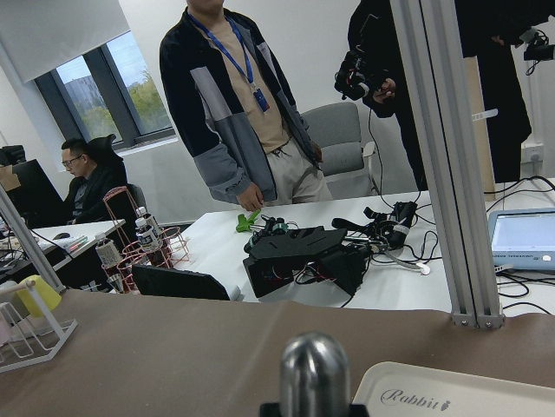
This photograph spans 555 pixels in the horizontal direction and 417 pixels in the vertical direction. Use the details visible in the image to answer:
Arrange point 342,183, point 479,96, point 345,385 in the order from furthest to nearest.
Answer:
point 342,183
point 479,96
point 345,385

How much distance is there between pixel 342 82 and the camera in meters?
1.240

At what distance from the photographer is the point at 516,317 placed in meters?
0.586

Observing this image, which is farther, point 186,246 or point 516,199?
point 186,246

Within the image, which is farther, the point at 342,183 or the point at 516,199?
the point at 342,183

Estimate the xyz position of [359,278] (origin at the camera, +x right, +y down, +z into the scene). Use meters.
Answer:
(0.191, 0.168, 0.948)

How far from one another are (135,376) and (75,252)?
52.85 inches

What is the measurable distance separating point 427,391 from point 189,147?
126.6 centimetres

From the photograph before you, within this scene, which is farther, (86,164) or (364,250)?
(86,164)

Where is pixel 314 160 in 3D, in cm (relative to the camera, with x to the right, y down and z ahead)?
(15.7, -20.6, 175.6)

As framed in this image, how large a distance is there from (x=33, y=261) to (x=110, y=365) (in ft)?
1.820

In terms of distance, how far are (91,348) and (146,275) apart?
0.250 metres

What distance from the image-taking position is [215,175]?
5.165ft

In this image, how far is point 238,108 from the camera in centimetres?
154.5

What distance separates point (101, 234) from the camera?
2.036m

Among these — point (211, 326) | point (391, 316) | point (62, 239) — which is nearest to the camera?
point (391, 316)

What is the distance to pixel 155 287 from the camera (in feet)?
3.642

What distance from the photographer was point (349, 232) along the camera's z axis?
115.8 centimetres

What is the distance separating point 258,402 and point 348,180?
6.873ft

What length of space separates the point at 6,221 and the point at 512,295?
129.1cm

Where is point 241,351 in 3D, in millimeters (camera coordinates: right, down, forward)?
(-67, 262, 730)

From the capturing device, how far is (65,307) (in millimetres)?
1147

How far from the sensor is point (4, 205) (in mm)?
1124
